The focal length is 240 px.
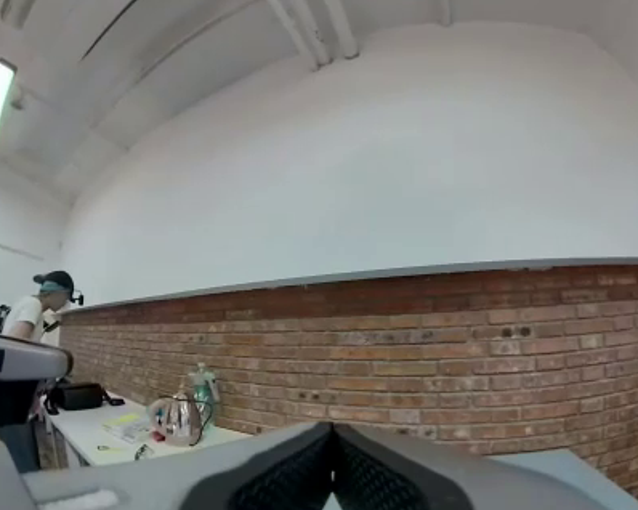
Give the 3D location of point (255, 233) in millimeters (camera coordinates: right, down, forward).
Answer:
(-266, -95, 1027)

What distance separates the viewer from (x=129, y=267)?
138.6cm

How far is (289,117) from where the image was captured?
1.23 meters

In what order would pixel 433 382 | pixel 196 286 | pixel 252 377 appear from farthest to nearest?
pixel 196 286 → pixel 252 377 → pixel 433 382

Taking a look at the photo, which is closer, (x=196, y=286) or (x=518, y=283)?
(x=518, y=283)

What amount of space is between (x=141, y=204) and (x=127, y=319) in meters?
0.82

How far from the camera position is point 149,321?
4.354ft

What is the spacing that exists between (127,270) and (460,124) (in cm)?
197.5

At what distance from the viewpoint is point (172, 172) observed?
151.4 cm

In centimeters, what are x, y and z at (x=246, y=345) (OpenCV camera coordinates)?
(-33.2, 39.6, 101.0)

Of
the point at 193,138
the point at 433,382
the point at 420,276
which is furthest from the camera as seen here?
the point at 193,138

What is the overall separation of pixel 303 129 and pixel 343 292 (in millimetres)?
808

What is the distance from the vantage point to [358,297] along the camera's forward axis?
35.64 inches

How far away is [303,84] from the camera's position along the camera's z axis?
1.32 metres

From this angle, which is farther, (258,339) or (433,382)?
(258,339)

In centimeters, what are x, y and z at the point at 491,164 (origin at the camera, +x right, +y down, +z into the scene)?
(61.1, -35.3, 76.7)

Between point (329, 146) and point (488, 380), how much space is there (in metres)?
1.10

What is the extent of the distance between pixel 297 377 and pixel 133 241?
4.683 feet

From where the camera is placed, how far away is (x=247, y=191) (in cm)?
113.8

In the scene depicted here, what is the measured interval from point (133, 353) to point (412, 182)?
1860mm

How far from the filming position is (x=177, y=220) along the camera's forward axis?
51.02 inches

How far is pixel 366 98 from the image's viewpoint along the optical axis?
1097 mm
